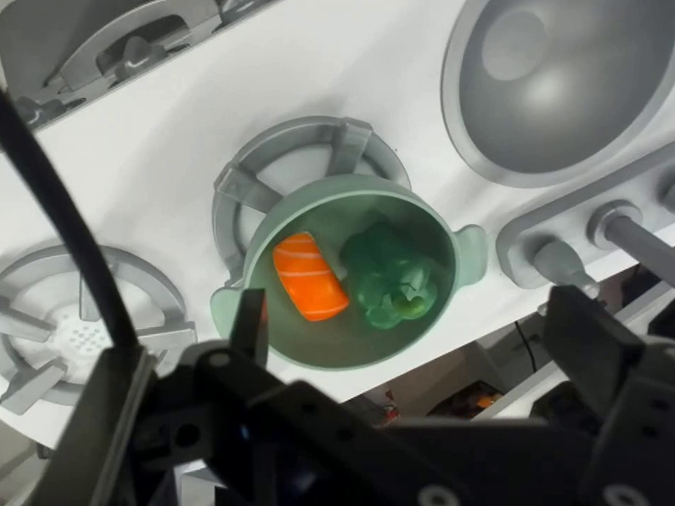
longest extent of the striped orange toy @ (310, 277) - 53 millimeters.
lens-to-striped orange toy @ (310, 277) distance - 286 millimeters.
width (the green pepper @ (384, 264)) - 46 millimeters.
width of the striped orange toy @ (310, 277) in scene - 28 millimeters.
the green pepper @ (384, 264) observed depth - 280 millimeters.
